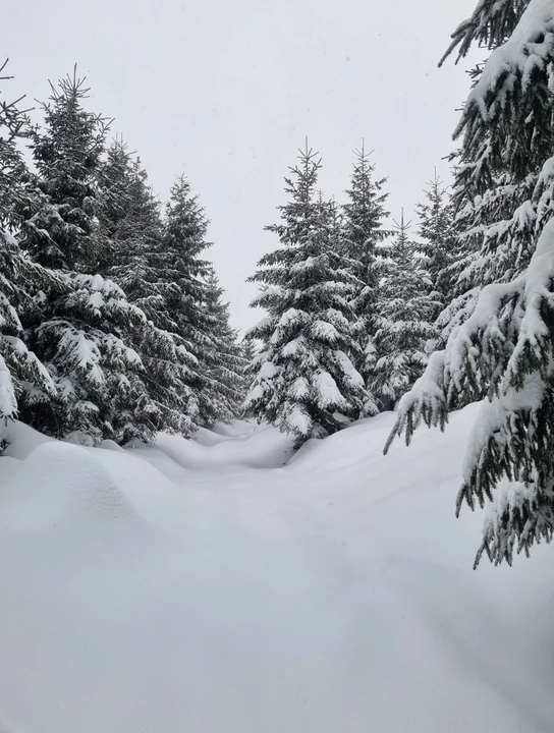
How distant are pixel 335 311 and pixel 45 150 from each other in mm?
9800

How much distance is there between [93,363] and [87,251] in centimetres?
339

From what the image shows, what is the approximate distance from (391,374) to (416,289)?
4.15m

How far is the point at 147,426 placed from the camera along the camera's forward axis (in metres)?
14.3

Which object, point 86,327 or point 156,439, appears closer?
point 86,327

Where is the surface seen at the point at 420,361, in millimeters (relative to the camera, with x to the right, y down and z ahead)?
(6184, -198, 17500)

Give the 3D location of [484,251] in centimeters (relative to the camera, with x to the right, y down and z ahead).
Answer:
(374, -207, 731)

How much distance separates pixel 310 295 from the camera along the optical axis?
14664 mm

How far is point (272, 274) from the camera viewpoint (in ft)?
50.1

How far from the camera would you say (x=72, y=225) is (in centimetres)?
1018

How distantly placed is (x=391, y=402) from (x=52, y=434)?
48.2 ft

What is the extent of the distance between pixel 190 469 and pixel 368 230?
46.9 ft

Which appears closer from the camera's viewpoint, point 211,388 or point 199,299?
point 199,299

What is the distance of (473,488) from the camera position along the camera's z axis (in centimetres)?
270

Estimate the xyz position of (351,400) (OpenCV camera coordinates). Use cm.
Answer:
(273, 124, 1477)

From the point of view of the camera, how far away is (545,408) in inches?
99.4

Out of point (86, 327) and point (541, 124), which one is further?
point (86, 327)

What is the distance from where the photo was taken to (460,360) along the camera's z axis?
2.48m

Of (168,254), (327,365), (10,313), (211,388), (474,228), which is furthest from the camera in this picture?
(211,388)

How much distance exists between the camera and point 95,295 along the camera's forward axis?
10273mm

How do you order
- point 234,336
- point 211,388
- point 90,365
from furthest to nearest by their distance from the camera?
point 234,336
point 211,388
point 90,365

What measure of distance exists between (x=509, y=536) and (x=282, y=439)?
50.8ft

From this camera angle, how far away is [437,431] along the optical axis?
26.8 ft
